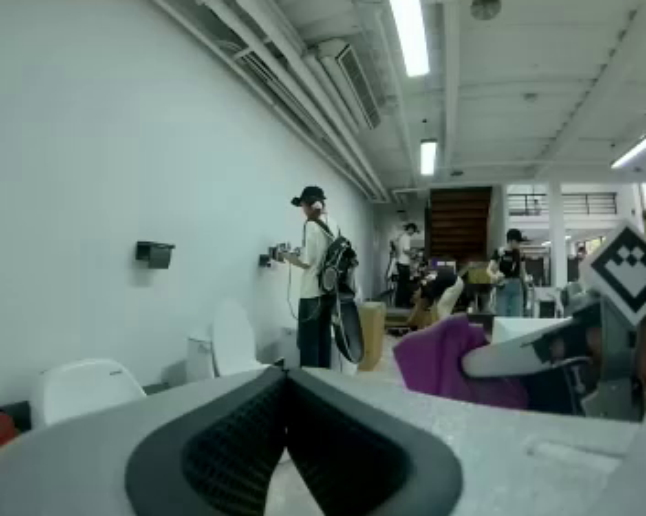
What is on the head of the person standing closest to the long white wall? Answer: A black cap
Is it the spot at pixel (x=436, y=48) or the point at (x=86, y=387) that's closer to the camera? Answer: the point at (x=86, y=387)
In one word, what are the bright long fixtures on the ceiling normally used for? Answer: Lighting
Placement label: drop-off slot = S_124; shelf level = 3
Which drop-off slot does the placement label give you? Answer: S_124
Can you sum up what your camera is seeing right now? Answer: A large white-walled indoor space where several people are working, with one standing near the left wall, white rounded furnishings beside the wall, and purple fabric on the right.
